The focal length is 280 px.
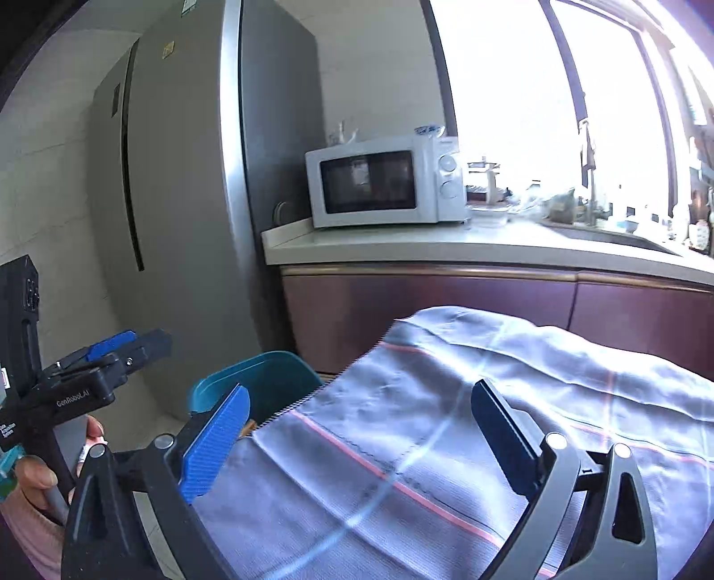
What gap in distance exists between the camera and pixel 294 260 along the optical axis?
65.6cm

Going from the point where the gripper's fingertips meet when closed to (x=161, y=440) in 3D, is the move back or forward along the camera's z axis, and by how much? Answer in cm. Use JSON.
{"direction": "back", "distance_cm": 6.7}

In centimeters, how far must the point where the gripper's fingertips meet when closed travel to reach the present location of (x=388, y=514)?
11.3

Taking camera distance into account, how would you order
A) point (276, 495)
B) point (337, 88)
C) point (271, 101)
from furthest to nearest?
1. point (337, 88)
2. point (271, 101)
3. point (276, 495)

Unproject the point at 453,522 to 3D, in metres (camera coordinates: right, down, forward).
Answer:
(0.064, 0.145, 0.136)

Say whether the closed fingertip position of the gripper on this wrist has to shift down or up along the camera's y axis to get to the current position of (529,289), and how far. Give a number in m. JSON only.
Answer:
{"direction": "up", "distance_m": 0.077}

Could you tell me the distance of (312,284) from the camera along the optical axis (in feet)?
2.196

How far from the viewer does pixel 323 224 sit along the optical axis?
81.1cm

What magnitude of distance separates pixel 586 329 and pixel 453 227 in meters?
0.456

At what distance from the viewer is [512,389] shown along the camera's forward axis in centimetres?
23.1

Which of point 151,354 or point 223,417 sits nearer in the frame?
point 223,417

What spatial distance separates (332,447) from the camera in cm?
21.2

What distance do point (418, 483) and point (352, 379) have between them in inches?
5.84

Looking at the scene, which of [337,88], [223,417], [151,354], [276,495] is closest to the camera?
[223,417]

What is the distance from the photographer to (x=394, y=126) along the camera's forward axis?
3.034ft

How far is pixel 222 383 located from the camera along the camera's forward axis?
41.6cm

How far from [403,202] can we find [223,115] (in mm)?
520

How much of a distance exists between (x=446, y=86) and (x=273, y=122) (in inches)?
30.80

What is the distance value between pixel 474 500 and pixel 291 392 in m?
0.383

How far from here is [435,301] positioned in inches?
23.40

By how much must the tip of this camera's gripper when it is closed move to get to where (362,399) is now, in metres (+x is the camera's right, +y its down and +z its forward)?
(0.003, 0.055, 0.138)

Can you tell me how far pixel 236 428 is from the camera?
9.6 cm

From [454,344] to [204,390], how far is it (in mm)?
383

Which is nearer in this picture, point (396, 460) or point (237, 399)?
point (237, 399)

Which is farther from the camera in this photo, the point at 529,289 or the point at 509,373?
the point at 529,289

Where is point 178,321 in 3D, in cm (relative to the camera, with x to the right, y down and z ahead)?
(-59.3, 4.3, 76.9)

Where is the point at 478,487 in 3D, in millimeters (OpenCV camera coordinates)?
(88, 131, 156)
